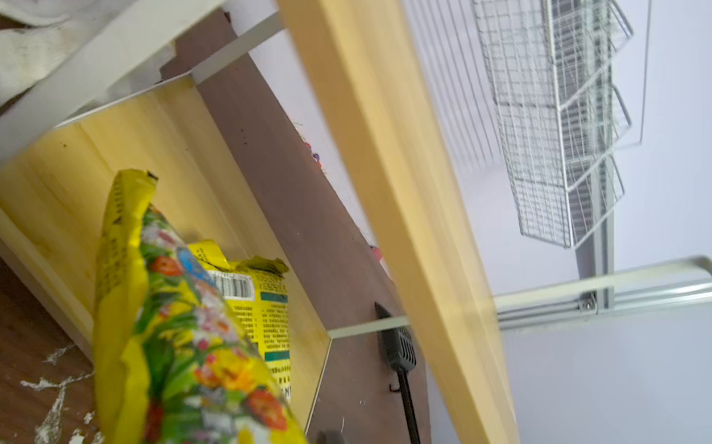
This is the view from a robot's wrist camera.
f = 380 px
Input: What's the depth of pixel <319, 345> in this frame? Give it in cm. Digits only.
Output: 39.2
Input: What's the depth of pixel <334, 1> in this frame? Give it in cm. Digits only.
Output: 10.5
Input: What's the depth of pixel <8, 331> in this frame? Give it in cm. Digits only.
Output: 17.3
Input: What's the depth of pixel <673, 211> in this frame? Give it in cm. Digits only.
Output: 71.6
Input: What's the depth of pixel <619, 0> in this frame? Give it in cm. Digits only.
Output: 50.4
